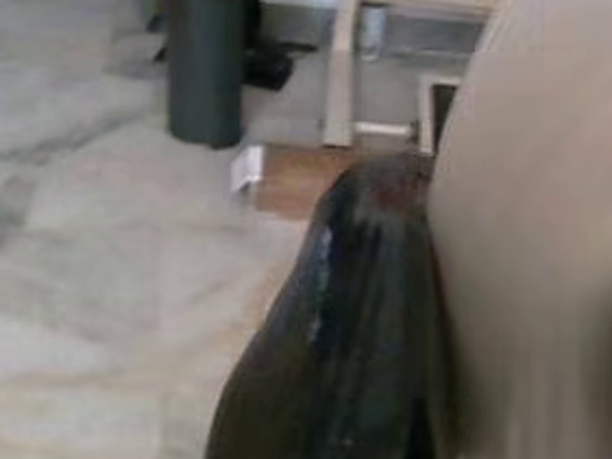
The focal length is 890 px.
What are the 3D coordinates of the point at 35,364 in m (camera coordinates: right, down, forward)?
(-0.311, 0.153, 1.085)

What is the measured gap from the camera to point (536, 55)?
62mm

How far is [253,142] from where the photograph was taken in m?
1.461

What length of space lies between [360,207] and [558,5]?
25 mm

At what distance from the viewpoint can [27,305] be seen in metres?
1.154

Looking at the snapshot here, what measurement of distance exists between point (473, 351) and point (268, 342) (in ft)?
0.059

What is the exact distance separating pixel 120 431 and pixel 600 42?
3.333ft

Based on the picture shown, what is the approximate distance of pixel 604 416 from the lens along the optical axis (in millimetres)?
77

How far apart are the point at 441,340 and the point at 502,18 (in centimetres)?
2.6

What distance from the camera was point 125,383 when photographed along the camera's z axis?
3.510 ft

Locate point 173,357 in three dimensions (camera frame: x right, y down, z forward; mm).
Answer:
(-157, 151, 1104)

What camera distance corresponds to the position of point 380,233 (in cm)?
7.1

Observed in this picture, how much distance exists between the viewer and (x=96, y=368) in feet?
3.555

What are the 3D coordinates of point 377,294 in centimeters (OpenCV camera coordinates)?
(0.5, 0.5, 6.6)

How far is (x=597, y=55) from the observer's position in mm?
59

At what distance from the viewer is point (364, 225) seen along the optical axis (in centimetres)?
7.3
